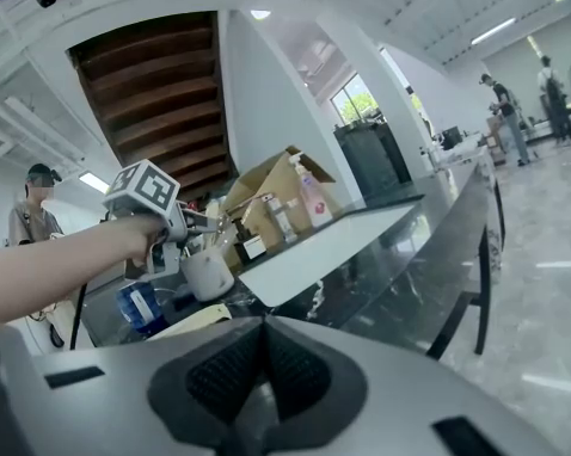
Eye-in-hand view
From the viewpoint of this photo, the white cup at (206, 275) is 0.299 meters away.
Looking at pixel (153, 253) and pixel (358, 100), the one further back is pixel (358, 100).
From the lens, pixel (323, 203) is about 0.609 meters away.
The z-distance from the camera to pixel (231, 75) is 1.423 meters.
